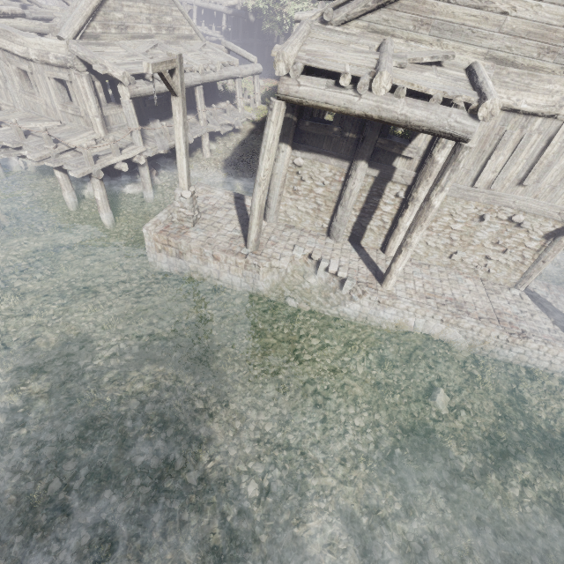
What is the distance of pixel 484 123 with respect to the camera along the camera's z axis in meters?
7.80

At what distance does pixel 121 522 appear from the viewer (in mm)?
5285

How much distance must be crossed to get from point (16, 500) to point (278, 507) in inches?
197

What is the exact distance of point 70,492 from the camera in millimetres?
5531

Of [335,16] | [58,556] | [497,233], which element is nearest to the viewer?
[58,556]

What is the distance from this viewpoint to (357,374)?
8.19 m

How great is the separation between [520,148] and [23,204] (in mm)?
18470

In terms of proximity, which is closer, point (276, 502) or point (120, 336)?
point (276, 502)

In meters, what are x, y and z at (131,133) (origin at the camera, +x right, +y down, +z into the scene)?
(-6.20, -6.13, 11.63)

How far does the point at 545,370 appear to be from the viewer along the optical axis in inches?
353

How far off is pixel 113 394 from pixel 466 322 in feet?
33.1

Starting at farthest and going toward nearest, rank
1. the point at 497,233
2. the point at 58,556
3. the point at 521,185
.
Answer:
1. the point at 497,233
2. the point at 521,185
3. the point at 58,556

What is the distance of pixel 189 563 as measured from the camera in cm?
500

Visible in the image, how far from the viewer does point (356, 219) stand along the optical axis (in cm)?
1041

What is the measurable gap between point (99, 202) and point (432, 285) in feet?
42.6

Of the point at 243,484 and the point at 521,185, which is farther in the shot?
the point at 521,185

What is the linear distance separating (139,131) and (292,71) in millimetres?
8344

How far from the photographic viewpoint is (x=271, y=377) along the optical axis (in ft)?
25.7

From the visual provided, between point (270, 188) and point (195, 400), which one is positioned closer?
point (195, 400)

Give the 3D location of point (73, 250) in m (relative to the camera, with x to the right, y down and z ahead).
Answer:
(-7.88, -1.18, 10.66)

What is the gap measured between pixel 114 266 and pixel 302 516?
31.5ft

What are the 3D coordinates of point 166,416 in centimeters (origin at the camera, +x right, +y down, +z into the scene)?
(-279, 324, 679)

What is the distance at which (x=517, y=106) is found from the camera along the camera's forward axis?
730cm
